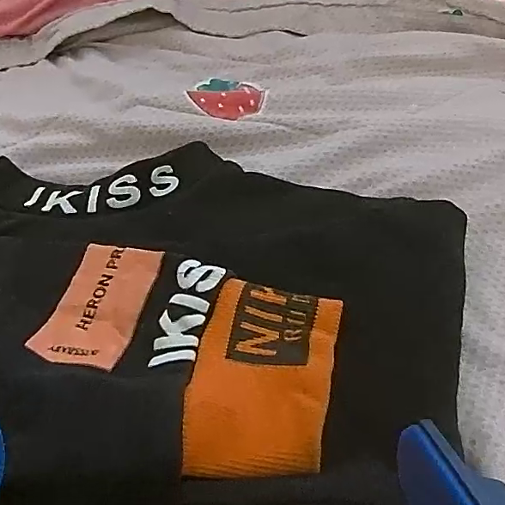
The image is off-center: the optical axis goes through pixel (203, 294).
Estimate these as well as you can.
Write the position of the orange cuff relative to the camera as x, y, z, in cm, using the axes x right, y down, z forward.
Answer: (2.2, 3.9, 18.7)
